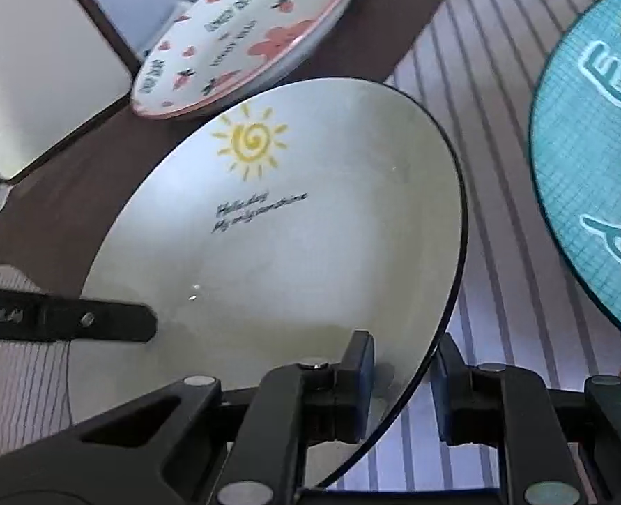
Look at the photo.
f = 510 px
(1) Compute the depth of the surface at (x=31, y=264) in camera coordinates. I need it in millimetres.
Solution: roughly 400 millimetres
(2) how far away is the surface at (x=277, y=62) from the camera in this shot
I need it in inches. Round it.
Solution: roughly 11 inches
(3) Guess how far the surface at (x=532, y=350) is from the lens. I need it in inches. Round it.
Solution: roughly 6 inches
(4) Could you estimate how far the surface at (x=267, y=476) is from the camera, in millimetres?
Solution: roughly 64 millimetres
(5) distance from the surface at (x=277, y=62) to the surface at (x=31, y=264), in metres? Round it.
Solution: roughly 0.28 metres
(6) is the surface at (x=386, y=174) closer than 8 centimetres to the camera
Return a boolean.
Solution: false
